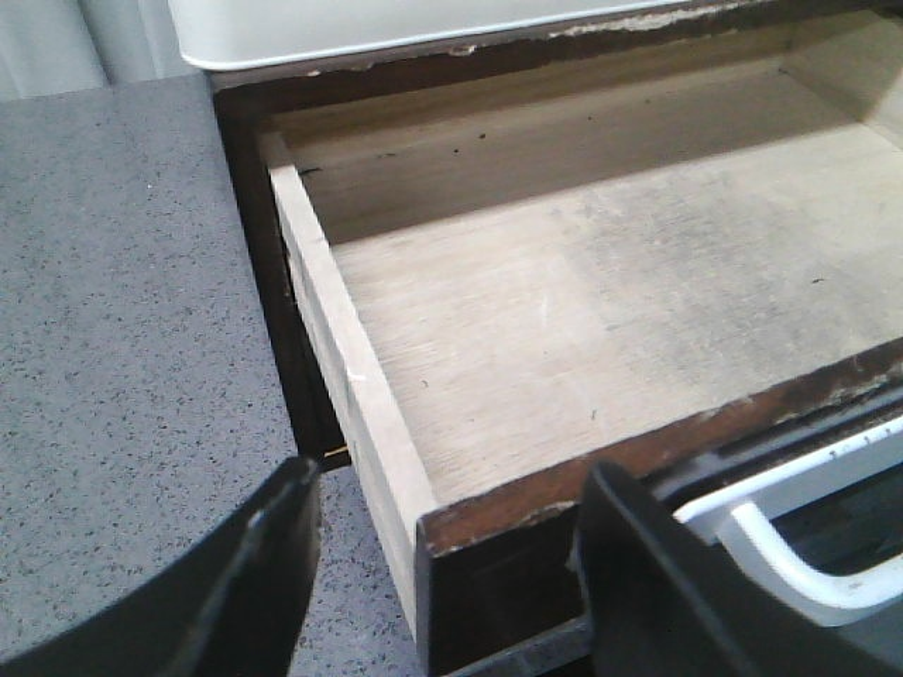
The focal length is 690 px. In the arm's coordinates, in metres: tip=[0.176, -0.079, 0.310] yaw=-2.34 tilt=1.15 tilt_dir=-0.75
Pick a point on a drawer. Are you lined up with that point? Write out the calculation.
Drawer: pixel (628, 257)
Spot straight below the gripper: (451, 589)
Gap right in the image ≈ 0.077 m
Gap up in the image ≈ 0.178 m
Image right, in the arm's axes = (cos(yaw), sin(yaw)) = (cos(-2.34), sin(-2.34)) = (-0.696, -0.718)
Image up, in the arm's axes = (-sin(yaw), cos(yaw)) = (0.718, -0.696)
Move = gap right × image right + gap up × image up = 0.077 × (-0.696, -0.718) + 0.178 × (0.718, -0.696) = (0.074, -0.179) m
Target = tip + move = (0.176, -0.079) + (0.074, -0.179) = (0.250, -0.258) m
Length of the move = √(0.074² + (-0.179)²) = 0.194 m
Lined up (within 0.02 m)? 0.194 ≥ 0.02, so no
